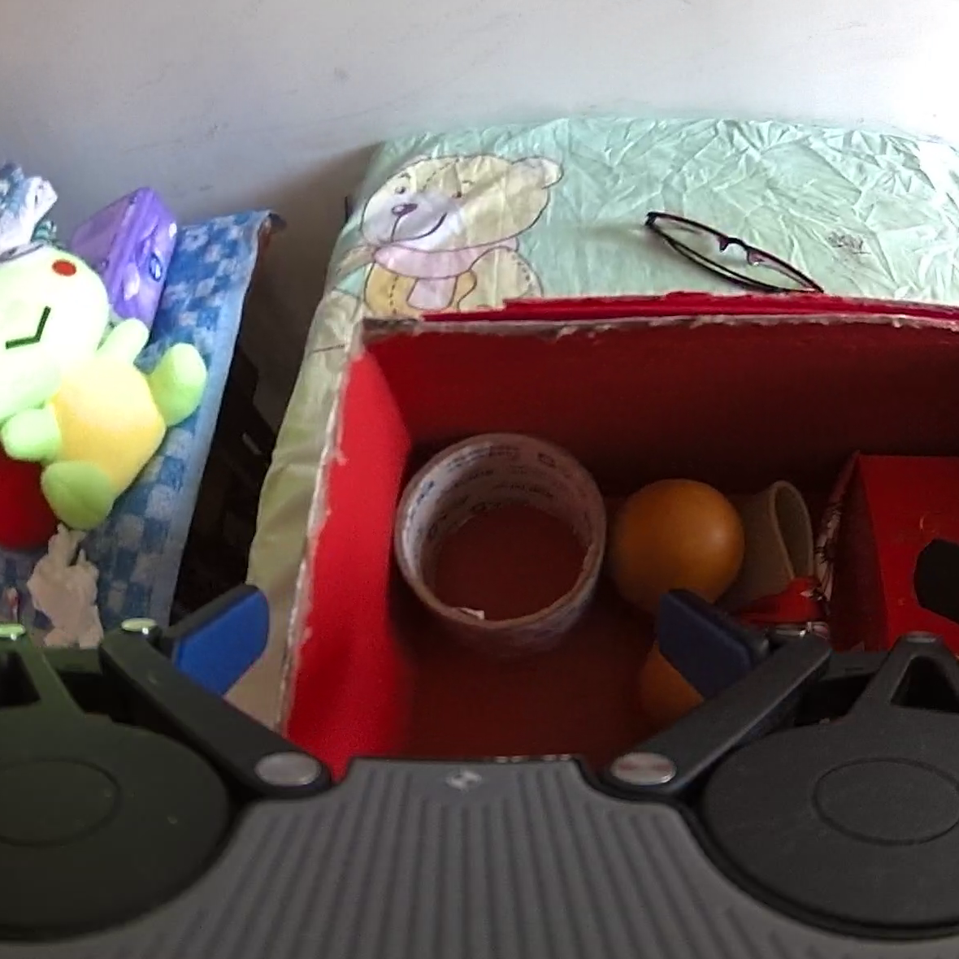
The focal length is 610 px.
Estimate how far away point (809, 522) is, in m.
0.230
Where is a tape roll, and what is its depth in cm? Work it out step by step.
Location: (488, 471)
Endpoints: (427, 464), (583, 610)
Span in pixels = sqrt((583 - 427)**2 + (610 - 464)**2) = 214 px
Real span ~ 8.7 cm
Distance from the camera = focal length * real span / span in pixels = 610 * 8.7 / 214 = 24.8 cm
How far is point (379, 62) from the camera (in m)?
0.461
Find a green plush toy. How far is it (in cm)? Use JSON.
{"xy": [19, 361], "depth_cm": 28.3}
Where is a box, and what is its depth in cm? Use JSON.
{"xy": [745, 394], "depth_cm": 21.4}
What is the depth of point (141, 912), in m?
0.035
